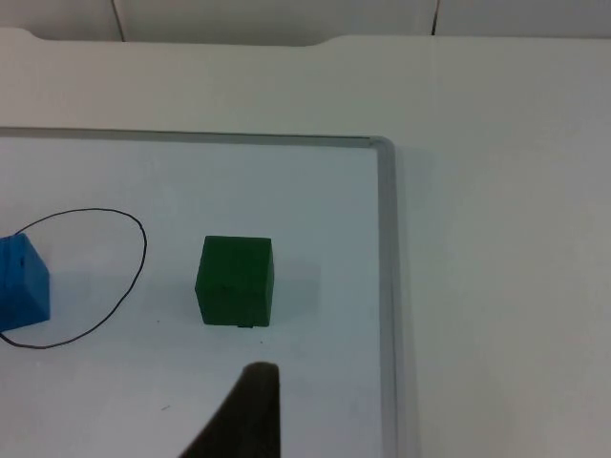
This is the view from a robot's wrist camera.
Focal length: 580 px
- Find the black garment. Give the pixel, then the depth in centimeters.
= Not in the image.
- At which pixel can you see the blue cube, and how far away, in centimeters?
= x=19, y=287, 41 centimeters
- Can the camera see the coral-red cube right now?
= No.
- Quick one: depth of the green cube, in centimeters? Roughly is fine.
= 40
